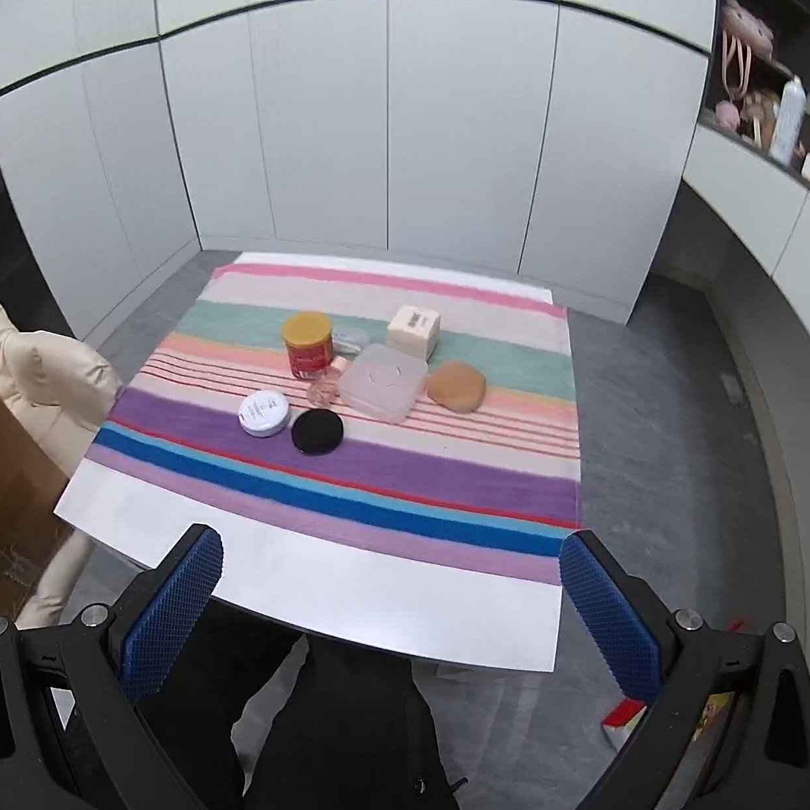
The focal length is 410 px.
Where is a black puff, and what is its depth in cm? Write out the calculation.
Location: (316, 431)
Edge pixels: (290, 431), (343, 431)
Apparent size = 343 - 290 = 53 px
Real size ~ 5.5 cm
Depth = focal length * real size / apparent size = 410 * 5.5 / 53 = 42.5 cm
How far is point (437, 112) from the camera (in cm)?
93.1
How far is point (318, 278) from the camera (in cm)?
59.7
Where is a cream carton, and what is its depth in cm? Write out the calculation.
Location: (414, 330)
Edge pixels: (391, 320), (436, 340)
Apparent size = sqrt((436 - 391)**2 + (340 - 320)**2) = 49 px
Real size ~ 5.7 cm
Depth = focal length * real size / apparent size = 410 * 5.7 / 49 = 47.7 cm
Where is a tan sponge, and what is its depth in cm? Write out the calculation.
Location: (457, 387)
Edge pixels: (429, 372), (484, 400)
Apparent size = sqrt((484 - 429)**2 + (400 - 372)**2) = 62 px
Real size ~ 7.0 cm
Depth = focal length * real size / apparent size = 410 * 7.0 / 62 = 46.3 cm
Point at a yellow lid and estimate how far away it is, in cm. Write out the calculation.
Location: (309, 337)
Edge pixels: (281, 329), (331, 329)
Apparent size = 331 - 281 = 50 px
Real size ~ 5.6 cm
Depth = focal length * real size / apparent size = 410 * 5.6 / 50 = 45.9 cm
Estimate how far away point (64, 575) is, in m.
0.36
